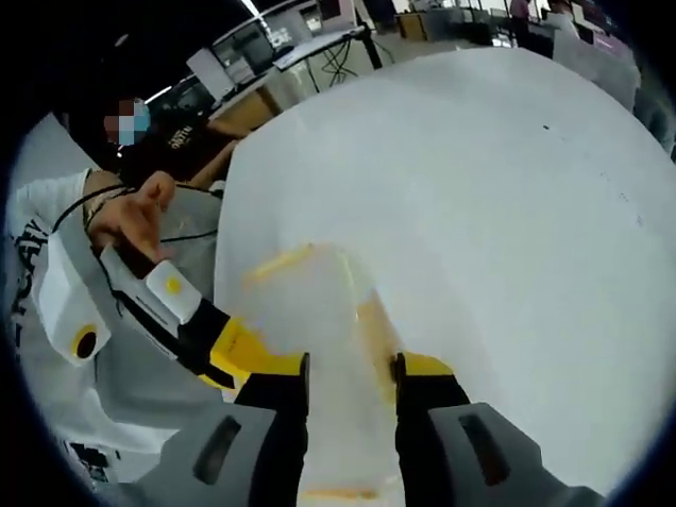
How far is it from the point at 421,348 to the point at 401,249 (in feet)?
0.318

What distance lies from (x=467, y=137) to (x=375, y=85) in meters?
0.320

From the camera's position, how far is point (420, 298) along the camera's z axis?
187mm

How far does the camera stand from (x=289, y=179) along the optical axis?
0.354 m

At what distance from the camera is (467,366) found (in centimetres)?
14.3

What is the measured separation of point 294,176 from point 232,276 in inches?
7.31

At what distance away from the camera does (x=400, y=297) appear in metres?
0.195

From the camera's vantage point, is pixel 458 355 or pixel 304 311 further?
pixel 304 311

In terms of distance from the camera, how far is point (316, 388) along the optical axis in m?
0.185

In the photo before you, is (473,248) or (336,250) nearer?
(473,248)

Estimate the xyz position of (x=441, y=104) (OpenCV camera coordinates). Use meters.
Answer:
(0.180, -0.266, 0.304)

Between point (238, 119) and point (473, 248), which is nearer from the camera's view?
point (473, 248)

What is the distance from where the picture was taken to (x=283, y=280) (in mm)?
259

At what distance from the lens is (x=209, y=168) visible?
70.3 cm

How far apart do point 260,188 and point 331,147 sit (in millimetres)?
145

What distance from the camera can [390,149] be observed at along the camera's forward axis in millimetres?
291

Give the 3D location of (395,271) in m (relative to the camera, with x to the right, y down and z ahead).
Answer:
(0.055, 0.017, 0.208)

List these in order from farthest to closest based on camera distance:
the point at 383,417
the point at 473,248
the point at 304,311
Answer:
the point at 304,311 > the point at 473,248 > the point at 383,417

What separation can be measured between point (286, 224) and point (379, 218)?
13.0 cm

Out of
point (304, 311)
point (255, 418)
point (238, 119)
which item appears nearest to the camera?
point (255, 418)

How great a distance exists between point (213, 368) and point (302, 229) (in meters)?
0.195

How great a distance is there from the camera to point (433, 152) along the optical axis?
0.257 m

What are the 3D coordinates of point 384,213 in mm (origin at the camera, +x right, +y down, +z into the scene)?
(51, -45, 244)
